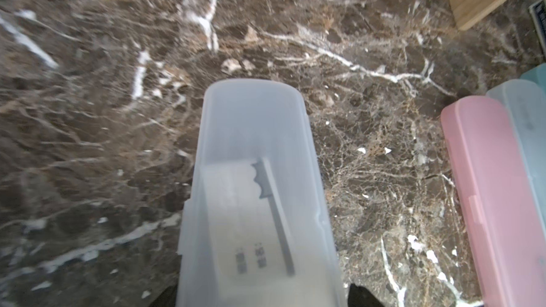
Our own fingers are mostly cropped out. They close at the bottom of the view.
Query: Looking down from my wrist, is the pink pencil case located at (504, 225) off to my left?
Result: no
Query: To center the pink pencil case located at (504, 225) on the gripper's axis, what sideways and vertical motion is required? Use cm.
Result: 21.7 cm to the right and 3.5 cm down
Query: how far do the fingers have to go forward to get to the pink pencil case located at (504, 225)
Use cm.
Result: roughly 9.0 cm
